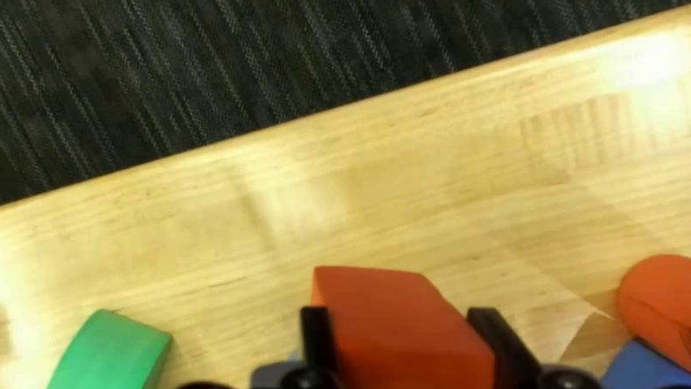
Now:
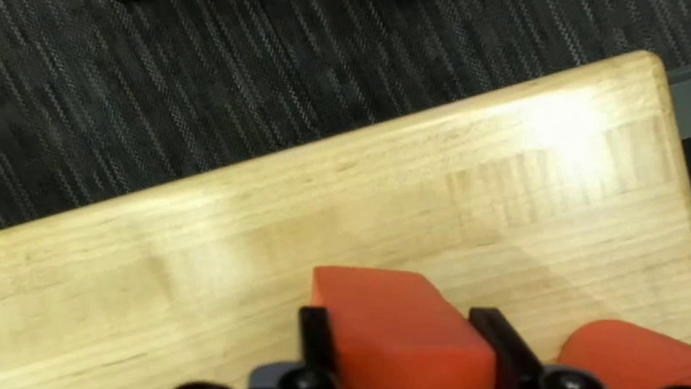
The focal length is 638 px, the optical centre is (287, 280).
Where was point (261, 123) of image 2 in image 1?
[333, 63]
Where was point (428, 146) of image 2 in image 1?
[504, 93]
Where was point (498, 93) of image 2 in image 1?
[574, 41]
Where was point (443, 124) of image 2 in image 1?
[519, 72]
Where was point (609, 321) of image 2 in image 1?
[668, 256]
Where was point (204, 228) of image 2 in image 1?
[298, 168]
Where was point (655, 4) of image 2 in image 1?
out of view
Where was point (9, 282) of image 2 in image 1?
[132, 214]
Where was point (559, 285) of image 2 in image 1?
[623, 222]
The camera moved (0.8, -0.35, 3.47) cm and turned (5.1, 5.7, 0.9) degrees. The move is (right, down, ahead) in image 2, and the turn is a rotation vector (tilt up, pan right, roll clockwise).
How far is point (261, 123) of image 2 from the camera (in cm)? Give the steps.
Match in image 1: (333, 63)
Lens distortion: small
Corrected for the turn = (333, 63) rotated by (-5.1, -5.7, -0.9) degrees = (266, 125)
Shift in x = 266 - 261 = 5 px, too small to triangulate
Estimated depth ≈ 115.1 cm
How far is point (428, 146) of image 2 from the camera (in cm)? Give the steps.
Match in image 1: (504, 93)
Lens distortion: small
Corrected for the turn = (504, 93) rotated by (-5.1, -5.7, -0.9) degrees = (429, 155)
Shift in y = 155 - 146 = 9 px, too small to triangulate
Estimated depth ≈ 23.9 cm
